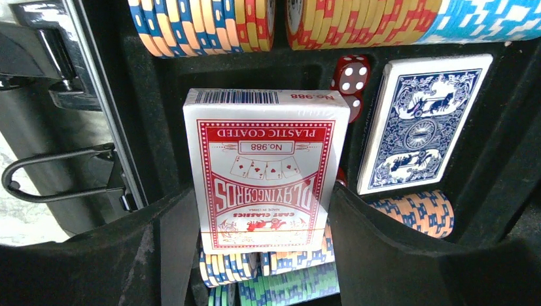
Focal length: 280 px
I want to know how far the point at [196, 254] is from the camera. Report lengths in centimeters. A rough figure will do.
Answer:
17
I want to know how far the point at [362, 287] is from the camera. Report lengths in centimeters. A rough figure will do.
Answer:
9
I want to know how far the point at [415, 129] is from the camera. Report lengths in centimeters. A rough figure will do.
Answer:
17
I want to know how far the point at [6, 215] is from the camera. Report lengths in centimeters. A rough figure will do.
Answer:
17
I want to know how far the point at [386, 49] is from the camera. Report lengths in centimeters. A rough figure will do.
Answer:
14
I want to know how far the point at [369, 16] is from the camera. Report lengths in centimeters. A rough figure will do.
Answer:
10
